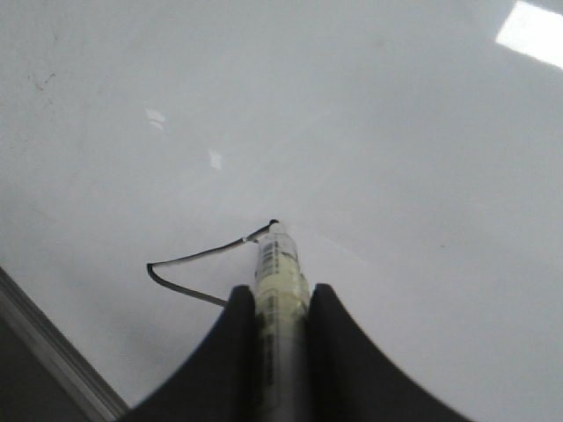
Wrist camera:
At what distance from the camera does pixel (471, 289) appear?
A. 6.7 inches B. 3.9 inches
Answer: A.
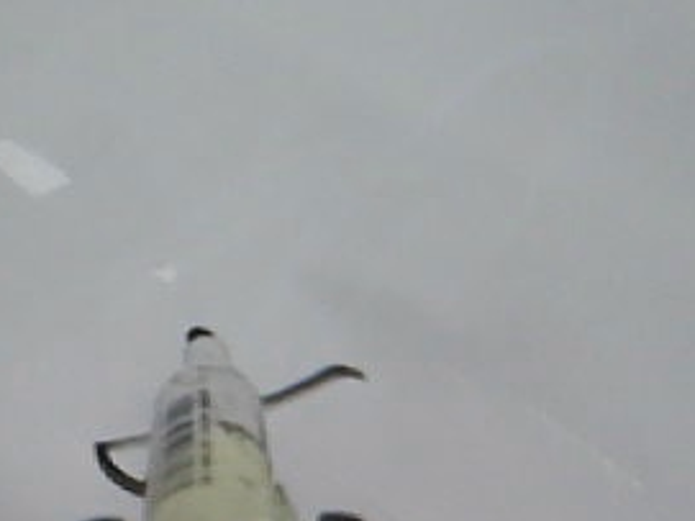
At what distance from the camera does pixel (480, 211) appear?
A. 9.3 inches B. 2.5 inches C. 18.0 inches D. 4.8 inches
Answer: A.
